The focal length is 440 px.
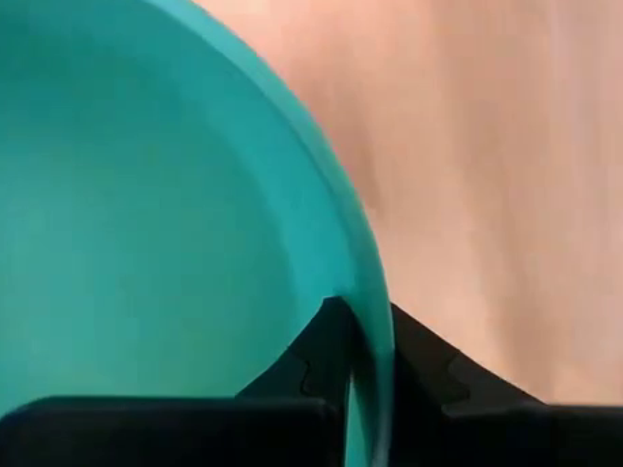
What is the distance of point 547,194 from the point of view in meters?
0.146

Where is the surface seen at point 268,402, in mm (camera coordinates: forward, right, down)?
(35, -3, 13)

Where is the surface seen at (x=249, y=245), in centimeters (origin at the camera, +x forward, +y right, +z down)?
(11.9, -1.7, 0.3)

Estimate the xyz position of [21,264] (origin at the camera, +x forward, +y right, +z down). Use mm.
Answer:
(123, -82, 9)

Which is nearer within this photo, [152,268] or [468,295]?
[152,268]

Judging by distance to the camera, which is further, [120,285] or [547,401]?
[547,401]

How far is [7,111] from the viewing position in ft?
0.367

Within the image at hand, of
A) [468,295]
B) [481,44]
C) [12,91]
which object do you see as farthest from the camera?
[468,295]

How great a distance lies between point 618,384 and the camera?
0.168 m

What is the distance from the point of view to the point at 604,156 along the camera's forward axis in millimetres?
142

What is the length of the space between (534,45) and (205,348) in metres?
0.133

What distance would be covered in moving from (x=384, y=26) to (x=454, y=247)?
2.96 inches

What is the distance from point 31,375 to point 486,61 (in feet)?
0.542

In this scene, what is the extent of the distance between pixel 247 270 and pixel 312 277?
0.063ft

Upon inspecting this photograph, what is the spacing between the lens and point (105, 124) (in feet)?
0.368

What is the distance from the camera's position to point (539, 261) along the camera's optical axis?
0.503ft

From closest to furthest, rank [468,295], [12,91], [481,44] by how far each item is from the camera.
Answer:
[12,91], [481,44], [468,295]

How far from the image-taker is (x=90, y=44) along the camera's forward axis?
101 millimetres

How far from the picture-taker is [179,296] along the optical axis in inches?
4.92

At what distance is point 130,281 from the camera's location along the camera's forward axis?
0.411 feet

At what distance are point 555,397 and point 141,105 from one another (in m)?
0.178
